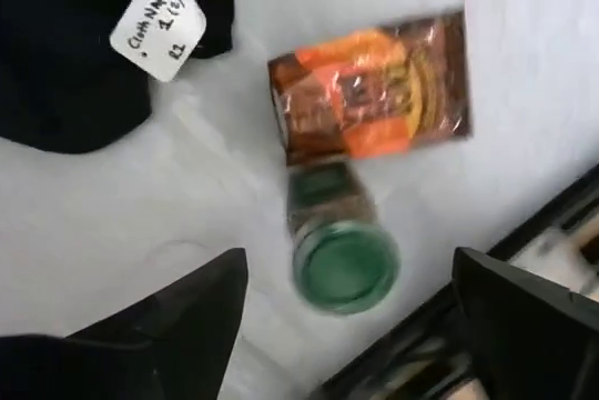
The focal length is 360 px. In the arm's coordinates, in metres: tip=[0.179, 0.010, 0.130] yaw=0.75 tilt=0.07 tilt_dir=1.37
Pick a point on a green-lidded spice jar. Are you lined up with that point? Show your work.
Green-lidded spice jar: pixel (344, 261)
Going straight down, the gripper lands at: (336, 204)
Gap right in the picture: about 0.002 m
Gap up in the picture: about -0.020 m
Picture right, in the arm's axes = (cos(yaw), sin(yaw)) = (cos(0.75), sin(0.75)) = (0.732, 0.682)
Picture up, in the arm's axes = (-sin(yaw), cos(yaw)) = (-0.682, 0.732)
Move = gap right * picture right + gap up * picture up = 0.002 * (0.732, 0.682) + (-0.020) * (-0.682, 0.732) = (0.015, -0.013) m
New position = tip + move = (0.179, 0.010) + (0.015, -0.013) = (0.194, -0.003) m
Length of the move = sqrt(0.015^2 + (-0.013)^2) = 0.01985 m
Lined up (within 0.02 m)? 0.01985 < 0.02, so yes
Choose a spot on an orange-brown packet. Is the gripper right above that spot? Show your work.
Orange-brown packet: pixel (374, 90)
Going straight down, the gripper lands at: (336, 204)
Gap right in the picture: about 0.032 m
Gap up in the picture: about 0.047 m
Picture right, in the arm's axes = (cos(yaw), sin(yaw)) = (cos(0.75), sin(0.75)) = (0.732, 0.682)
Picture up, in the arm's axes = (-sin(yaw), cos(yaw)) = (-0.682, 0.732)
Move = gap right * picture right + gap up * picture up = 0.032 * (0.732, 0.682) + 0.047 * (-0.682, 0.732) = (-0.009, 0.056) m
New position = tip + move = (0.179, 0.010) + (-0.009, 0.056) = (0.170, 0.066) m
Length of the move = sqrt((-0.009)^2 + 0.056^2) = 0.057 m
Lined up (within 0.02 m)? 0.057 >= 0.02, so no
